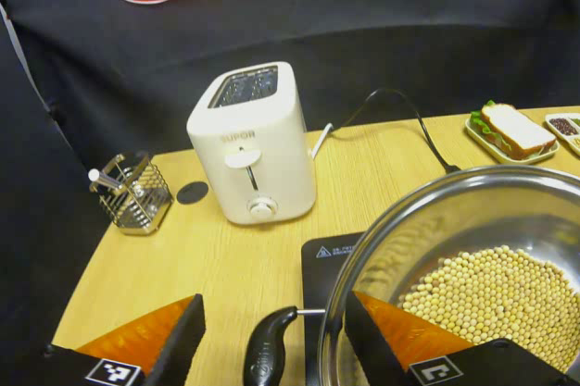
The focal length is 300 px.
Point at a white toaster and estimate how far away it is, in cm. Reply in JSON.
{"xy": [255, 143], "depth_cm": 28.0}
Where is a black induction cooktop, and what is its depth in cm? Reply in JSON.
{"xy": [329, 257], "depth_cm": 24.9}
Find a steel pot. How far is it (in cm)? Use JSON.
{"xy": [523, 206], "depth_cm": 17.9}
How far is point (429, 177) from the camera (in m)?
0.378
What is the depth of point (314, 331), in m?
0.198
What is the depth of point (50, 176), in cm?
51.8
